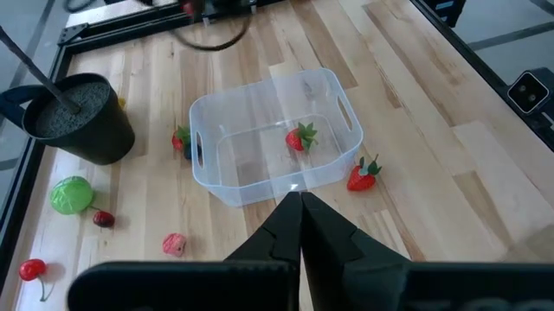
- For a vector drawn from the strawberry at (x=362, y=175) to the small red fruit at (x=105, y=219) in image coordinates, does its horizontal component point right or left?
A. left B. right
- A
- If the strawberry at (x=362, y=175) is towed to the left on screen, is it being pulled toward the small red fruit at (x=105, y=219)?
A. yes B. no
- A
